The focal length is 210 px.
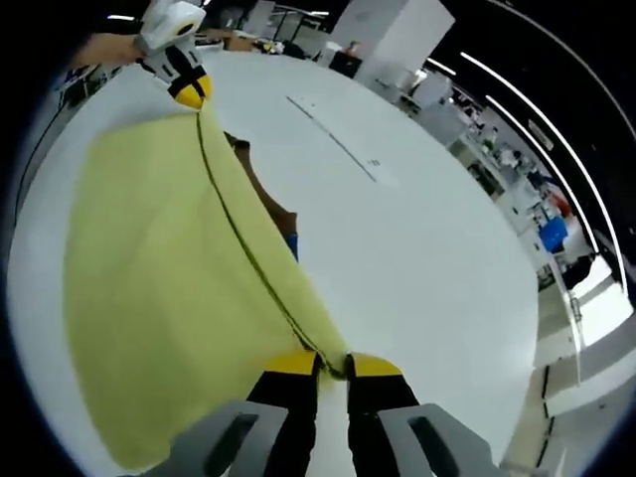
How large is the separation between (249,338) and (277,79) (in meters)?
0.618

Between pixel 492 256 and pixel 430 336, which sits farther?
pixel 492 256

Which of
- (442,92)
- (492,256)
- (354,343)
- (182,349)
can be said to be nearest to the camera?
(182,349)

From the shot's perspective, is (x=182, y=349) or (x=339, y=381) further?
(x=339, y=381)

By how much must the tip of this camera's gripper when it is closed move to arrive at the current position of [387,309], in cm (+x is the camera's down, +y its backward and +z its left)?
(-1.2, -3.6, -3.6)

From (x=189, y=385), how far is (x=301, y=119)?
0.362 m

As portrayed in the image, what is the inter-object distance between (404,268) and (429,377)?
0.347ft

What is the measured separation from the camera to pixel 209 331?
10.0 centimetres

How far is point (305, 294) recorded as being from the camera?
127 mm

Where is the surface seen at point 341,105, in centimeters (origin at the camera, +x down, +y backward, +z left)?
(-36.6, -41.7, -2.9)

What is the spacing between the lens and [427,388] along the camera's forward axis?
137mm

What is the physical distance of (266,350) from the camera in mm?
108

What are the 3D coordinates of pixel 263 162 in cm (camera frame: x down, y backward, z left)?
(-9.9, -19.8, 6.9)

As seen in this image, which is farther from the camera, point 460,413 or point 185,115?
point 185,115

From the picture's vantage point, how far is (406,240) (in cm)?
22.0

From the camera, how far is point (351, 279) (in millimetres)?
165

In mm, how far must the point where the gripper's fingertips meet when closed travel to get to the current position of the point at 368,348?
23

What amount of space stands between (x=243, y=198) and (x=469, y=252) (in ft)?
1.033

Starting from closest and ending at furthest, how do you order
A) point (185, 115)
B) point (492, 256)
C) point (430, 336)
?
point (430, 336) → point (185, 115) → point (492, 256)

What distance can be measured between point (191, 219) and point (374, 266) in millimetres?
154

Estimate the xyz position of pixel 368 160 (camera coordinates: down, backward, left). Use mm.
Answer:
(-143, -288, -58)

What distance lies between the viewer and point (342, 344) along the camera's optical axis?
118mm

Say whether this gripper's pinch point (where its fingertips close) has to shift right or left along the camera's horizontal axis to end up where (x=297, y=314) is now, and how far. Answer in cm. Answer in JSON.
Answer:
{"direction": "left", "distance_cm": 3.0}

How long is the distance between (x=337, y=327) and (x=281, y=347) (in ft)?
0.141

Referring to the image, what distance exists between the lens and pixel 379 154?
31.9 centimetres

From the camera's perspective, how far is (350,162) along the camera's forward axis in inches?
10.39

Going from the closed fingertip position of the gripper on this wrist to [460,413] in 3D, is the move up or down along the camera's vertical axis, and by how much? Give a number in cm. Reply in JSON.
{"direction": "down", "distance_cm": 9.8}
